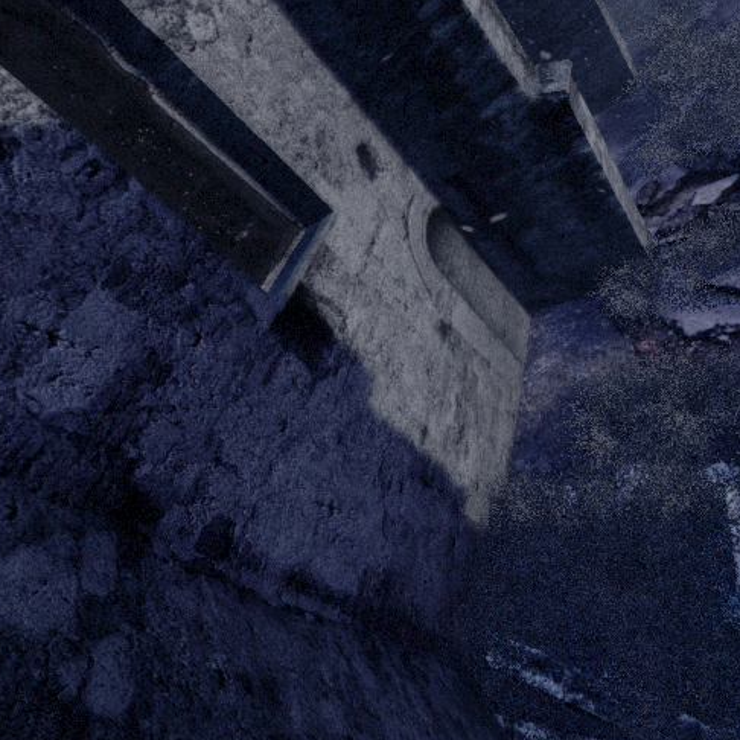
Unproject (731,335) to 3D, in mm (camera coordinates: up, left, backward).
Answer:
(288, -3002, -3761)

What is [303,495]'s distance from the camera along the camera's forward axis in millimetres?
3070

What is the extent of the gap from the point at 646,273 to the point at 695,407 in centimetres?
168

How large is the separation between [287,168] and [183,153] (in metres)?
0.69

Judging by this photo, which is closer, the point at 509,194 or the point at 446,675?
the point at 446,675

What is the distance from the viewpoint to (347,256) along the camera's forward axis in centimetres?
377

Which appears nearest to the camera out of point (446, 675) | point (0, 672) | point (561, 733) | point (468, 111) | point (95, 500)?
point (0, 672)

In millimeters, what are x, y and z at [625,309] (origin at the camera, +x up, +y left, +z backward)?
(630, -2649, -4782)

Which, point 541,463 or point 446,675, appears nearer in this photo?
point 446,675

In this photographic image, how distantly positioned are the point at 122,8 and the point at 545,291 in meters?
4.53

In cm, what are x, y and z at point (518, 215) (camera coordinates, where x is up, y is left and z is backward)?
(159, -153, -476)

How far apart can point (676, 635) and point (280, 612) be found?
7.62 feet

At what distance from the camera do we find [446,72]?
3.86 metres

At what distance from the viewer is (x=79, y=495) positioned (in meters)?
2.30

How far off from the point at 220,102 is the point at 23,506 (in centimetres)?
264

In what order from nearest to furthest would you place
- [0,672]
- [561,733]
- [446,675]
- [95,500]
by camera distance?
[0,672] → [95,500] → [561,733] → [446,675]

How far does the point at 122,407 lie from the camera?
97.6 inches

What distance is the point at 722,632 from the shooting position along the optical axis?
8.87 feet

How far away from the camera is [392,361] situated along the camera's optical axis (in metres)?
3.87

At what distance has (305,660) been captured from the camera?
8.18 ft

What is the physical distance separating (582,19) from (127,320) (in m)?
7.69

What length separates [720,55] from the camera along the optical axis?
5436 mm

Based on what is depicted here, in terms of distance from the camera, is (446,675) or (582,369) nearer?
(446,675)
